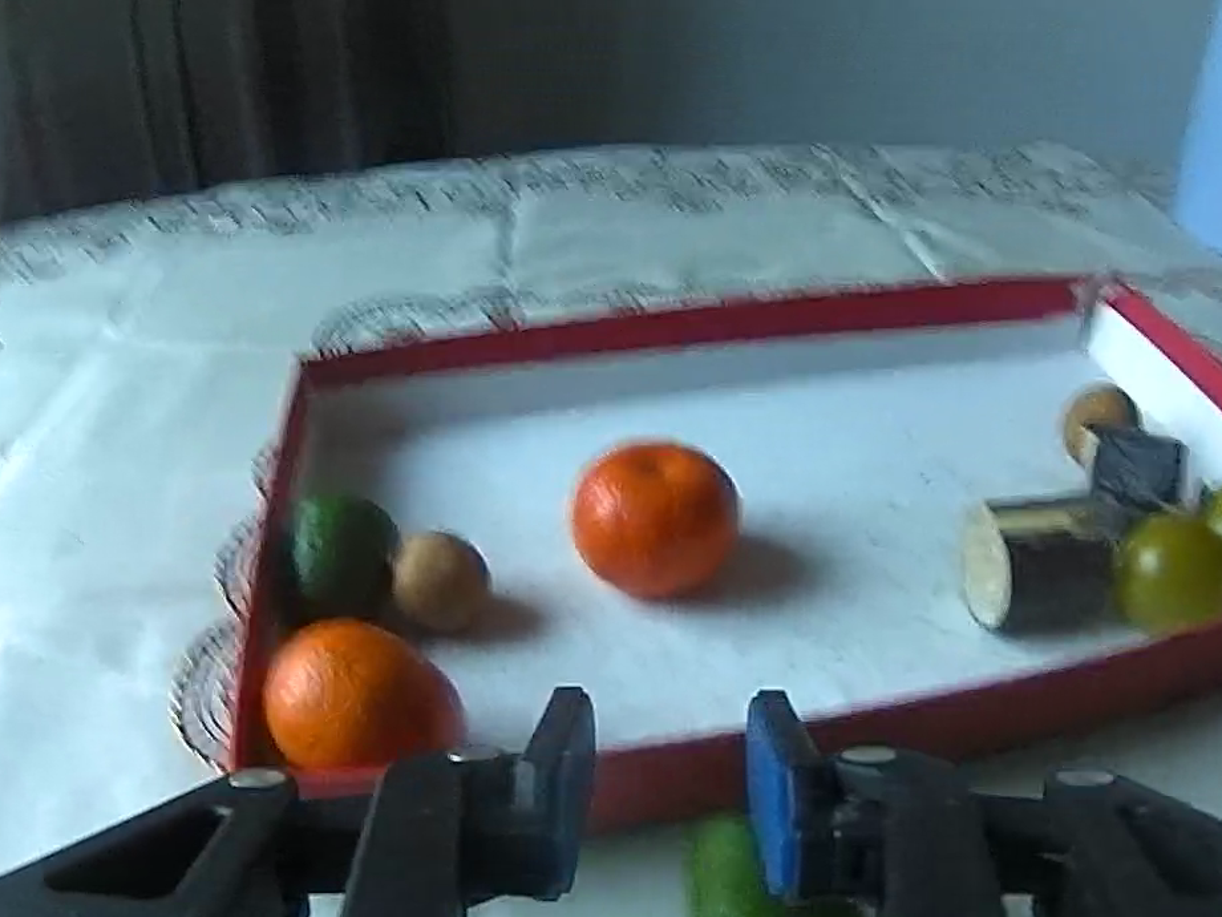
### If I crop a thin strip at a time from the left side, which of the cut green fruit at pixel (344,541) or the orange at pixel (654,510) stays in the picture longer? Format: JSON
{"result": "the orange"}

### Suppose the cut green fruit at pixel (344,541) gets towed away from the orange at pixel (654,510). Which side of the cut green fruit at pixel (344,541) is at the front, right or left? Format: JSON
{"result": "left"}

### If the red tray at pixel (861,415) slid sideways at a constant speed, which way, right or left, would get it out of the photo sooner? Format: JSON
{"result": "right"}

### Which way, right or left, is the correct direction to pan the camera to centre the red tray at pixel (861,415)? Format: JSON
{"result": "right"}

